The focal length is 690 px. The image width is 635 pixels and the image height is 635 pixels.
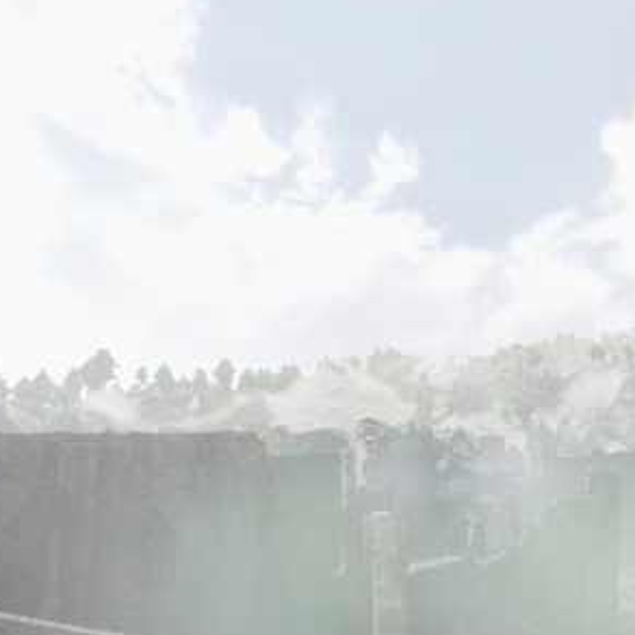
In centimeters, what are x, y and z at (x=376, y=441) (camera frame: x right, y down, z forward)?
(170, 361, 1934)

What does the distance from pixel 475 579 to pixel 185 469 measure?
458 inches

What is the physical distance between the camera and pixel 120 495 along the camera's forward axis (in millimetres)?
25828

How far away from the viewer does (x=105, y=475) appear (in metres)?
26.0

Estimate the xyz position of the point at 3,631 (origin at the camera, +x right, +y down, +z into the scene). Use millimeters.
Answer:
(-6654, 6941, 15678)

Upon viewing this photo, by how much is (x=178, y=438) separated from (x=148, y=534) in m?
10.6

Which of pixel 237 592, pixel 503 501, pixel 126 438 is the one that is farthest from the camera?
pixel 503 501

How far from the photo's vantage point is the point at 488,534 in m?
41.3

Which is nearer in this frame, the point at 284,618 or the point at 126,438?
the point at 284,618

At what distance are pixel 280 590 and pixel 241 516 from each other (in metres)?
3.07

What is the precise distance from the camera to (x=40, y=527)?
25492 mm

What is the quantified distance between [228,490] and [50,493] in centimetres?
558

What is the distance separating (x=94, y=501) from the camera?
2543 centimetres

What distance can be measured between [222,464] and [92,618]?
679 cm

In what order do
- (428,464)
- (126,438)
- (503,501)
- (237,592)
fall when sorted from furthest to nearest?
(428,464), (503,501), (126,438), (237,592)

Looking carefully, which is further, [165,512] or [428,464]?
[428,464]

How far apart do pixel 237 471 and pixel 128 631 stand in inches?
251

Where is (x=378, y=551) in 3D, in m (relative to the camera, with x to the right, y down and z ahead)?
(1.43, 5.56, 15.66)

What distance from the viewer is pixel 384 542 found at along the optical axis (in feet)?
51.8

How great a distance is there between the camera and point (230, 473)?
1012 inches

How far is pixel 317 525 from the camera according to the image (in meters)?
34.8

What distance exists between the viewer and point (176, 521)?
25544 millimetres
